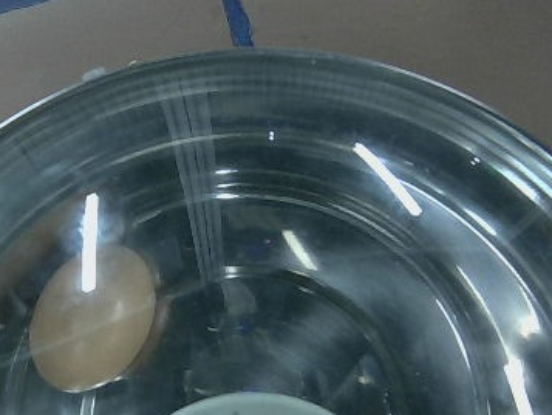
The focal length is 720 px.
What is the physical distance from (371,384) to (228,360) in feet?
0.193

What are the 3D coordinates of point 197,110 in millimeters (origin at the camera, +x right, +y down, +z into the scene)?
(-24, -29, 218)

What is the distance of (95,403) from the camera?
0.907 ft

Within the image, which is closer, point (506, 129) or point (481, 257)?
point (506, 129)

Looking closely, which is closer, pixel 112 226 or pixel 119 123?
pixel 119 123

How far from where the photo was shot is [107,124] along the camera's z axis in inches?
8.41

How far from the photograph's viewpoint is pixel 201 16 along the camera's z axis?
1.132 ft

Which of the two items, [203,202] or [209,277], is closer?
[203,202]

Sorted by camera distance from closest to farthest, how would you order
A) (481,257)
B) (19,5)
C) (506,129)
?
1. (506,129)
2. (481,257)
3. (19,5)

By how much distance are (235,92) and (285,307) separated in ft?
0.351

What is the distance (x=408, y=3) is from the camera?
1.150ft

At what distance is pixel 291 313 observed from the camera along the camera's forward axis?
29.0 cm

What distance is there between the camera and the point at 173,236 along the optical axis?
0.867 ft

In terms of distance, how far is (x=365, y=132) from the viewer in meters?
0.219

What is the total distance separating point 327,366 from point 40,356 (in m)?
0.114

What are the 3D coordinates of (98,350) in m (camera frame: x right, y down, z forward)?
(-0.069, 0.055, 0.270)

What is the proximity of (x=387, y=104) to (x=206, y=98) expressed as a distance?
0.052 m

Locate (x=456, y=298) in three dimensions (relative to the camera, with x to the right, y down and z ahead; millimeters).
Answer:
(62, 32, 256)

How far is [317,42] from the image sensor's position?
13.65 inches

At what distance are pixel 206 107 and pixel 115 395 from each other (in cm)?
13.0

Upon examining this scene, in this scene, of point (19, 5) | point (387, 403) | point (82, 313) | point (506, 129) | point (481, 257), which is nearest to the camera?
point (506, 129)

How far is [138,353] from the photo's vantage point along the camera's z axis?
28.0cm

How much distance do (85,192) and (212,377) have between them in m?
0.105
